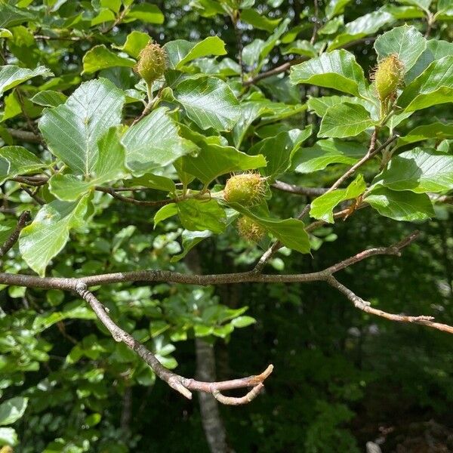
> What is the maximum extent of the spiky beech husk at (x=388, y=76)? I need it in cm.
2.4 cm.
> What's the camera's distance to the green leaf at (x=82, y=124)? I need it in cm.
36.6 cm.
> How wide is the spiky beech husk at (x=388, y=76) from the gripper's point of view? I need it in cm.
1.5 cm.
